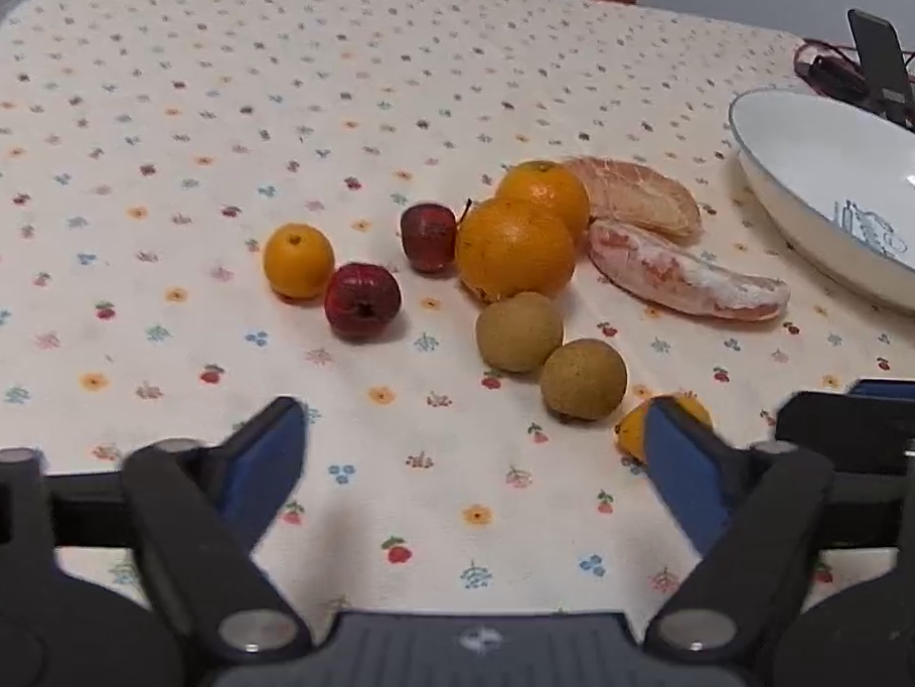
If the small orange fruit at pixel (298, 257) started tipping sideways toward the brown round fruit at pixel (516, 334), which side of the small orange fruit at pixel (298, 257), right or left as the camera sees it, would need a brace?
right

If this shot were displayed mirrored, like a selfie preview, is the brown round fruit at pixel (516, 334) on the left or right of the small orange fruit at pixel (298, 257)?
left

